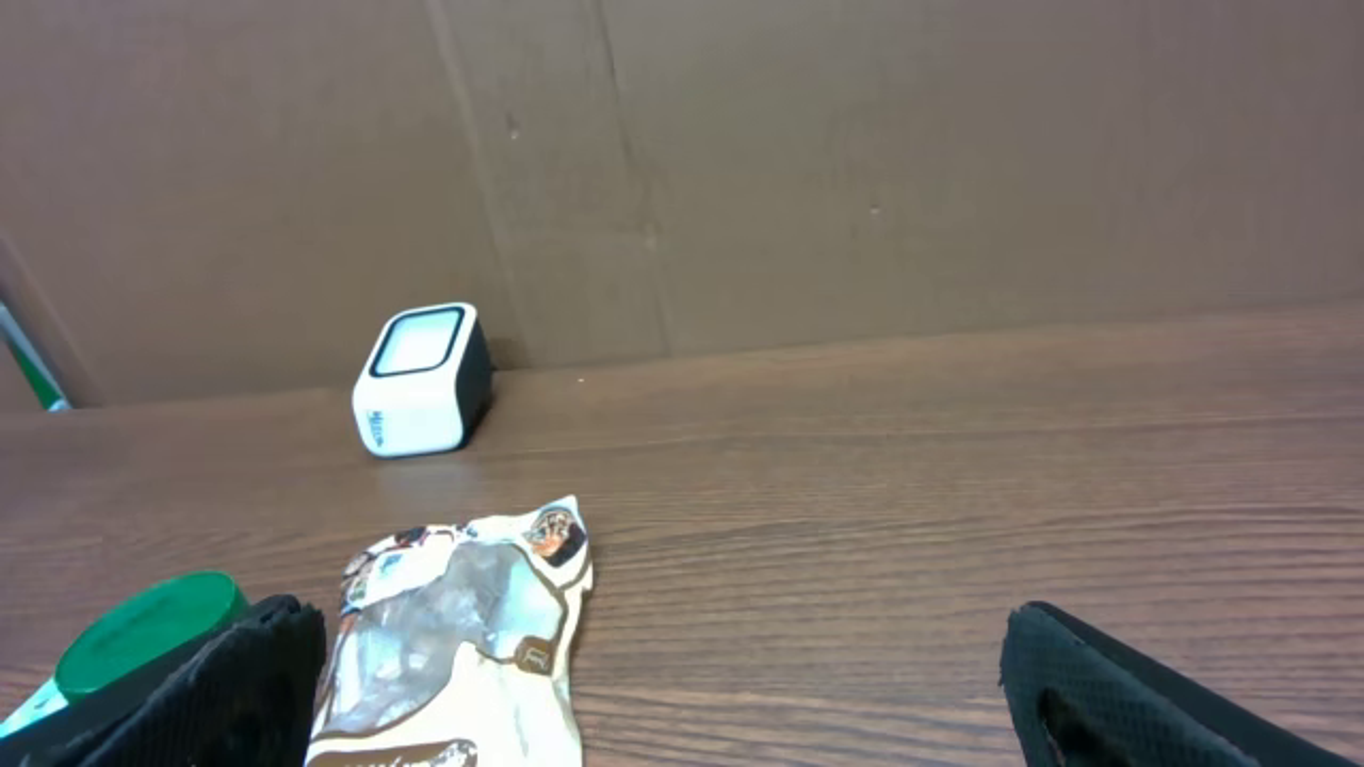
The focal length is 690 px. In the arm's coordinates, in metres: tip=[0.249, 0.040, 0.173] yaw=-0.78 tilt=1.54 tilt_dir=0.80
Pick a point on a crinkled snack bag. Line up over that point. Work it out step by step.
Crinkled snack bag: at (442, 693)
Spot straight below the gripper: below the picture
Gap right in the picture ~ -0.133 m
Gap up in the picture ~ 0.139 m
Picture right, in the arm's axes = (cos(yaw), sin(yaw)) = (cos(-0.78), sin(-0.78)) = (0.711, -0.703)
Picture up, in the arm's axes = (-sin(yaw), cos(yaw)) = (0.703, 0.711)
Move = gap right * picture right + gap up * picture up = -0.133 * (0.711, -0.703) + 0.139 * (0.703, 0.711) = (0.003, 0.192) m
Target = tip + move = (0.249, 0.040) + (0.003, 0.192) = (0.252, 0.232) m
Distance to move = sqrt(0.003**2 + 0.192**2) = 0.192 m
Lined up before moving (within 0.02 m)? 0.192 >= 0.02, so no
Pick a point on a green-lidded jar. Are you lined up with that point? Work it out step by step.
Green-lidded jar: at (192, 604)
Spot straight below the gripper: below the picture
Gap right in the picture ~ -0.230 m
Gap up in the picture ~ 0.150 m
Picture right, in the arm's axes = (cos(yaw), sin(yaw)) = (cos(-0.78), sin(-0.78)) = (0.711, -0.703)
Picture up, in the arm's axes = (-sin(yaw), cos(yaw)) = (0.703, 0.711)
Move = gap right * picture right + gap up * picture up = -0.230 * (0.711, -0.703) + 0.150 * (0.703, 0.711) = (-0.058, 0.268) m
Target = tip + move = (0.249, 0.040) + (-0.058, 0.268) = (0.191, 0.308) m
Distance to move = sqrt((-0.058)**2 + 0.268**2) = 0.274 m
Lined up (within 0.02 m)? 0.274 >= 0.02, so no
